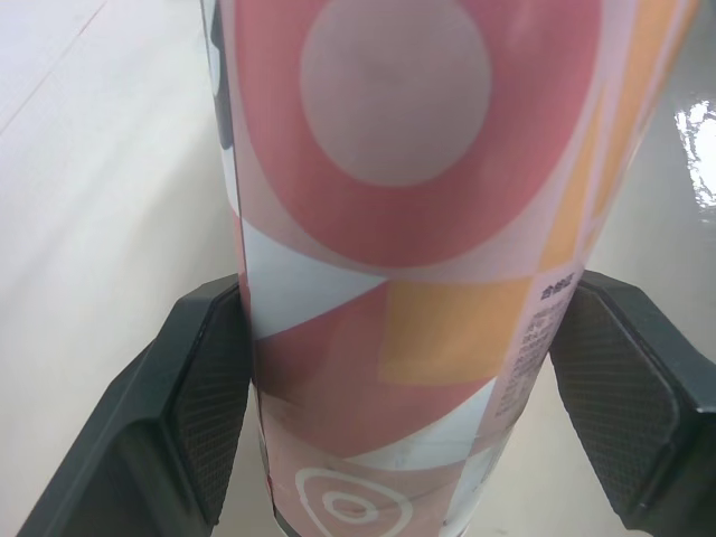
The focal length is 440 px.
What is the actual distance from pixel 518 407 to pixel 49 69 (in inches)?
12.50

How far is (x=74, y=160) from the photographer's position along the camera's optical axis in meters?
0.215

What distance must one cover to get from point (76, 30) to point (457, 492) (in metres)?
0.345

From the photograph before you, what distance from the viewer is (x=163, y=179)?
0.200m

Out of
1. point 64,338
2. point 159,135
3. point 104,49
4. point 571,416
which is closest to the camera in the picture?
point 571,416

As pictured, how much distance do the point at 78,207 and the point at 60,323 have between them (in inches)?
2.37

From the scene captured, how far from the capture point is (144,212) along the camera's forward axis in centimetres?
19.1

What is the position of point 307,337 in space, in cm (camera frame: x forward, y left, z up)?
(6.3, 0.8, -1.0)

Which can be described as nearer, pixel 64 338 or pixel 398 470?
pixel 398 470

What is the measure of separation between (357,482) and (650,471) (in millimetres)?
44

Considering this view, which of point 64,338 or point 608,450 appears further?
point 64,338

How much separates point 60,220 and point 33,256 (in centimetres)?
1.9

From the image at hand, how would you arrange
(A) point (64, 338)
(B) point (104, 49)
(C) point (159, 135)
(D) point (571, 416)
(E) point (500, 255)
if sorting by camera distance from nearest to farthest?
(E) point (500, 255)
(D) point (571, 416)
(A) point (64, 338)
(C) point (159, 135)
(B) point (104, 49)

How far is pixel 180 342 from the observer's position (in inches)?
2.53

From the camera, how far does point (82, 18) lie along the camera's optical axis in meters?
0.291

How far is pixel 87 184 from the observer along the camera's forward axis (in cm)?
20.5

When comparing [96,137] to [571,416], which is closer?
[571,416]

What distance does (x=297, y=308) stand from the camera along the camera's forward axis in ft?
0.203

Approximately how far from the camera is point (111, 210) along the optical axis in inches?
7.62

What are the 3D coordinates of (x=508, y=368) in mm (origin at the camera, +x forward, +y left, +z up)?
(64, -21, -15)

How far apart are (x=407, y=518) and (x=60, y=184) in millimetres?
215

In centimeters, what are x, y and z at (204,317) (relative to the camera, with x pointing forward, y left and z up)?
(6.9, 2.5, -0.8)

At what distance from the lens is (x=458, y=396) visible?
0.064 m
